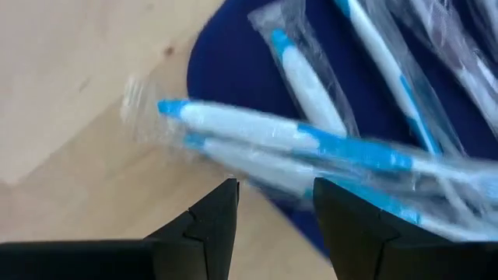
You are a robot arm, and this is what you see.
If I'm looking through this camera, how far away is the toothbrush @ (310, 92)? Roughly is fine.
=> Approx. 12 cm.
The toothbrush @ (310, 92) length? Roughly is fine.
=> Approx. 5 cm.
